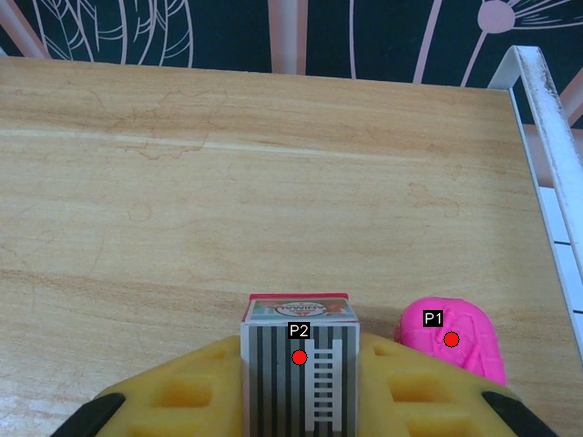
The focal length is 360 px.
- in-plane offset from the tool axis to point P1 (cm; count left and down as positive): [-4.0, -0.3]
